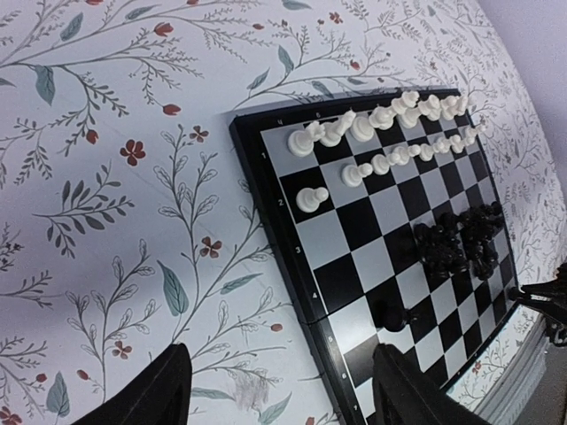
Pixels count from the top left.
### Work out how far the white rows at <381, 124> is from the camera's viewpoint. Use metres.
0.226 m.

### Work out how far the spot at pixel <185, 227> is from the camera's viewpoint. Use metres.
0.180 m.

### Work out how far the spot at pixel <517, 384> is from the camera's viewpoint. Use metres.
0.298 m.

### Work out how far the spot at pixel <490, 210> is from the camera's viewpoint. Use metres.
0.247 m.

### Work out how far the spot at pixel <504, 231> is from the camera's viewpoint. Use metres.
0.288 m.

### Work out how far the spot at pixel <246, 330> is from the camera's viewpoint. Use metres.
0.183 m.

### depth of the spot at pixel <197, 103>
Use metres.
0.196 m.

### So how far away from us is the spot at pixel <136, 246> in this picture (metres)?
0.167 m.

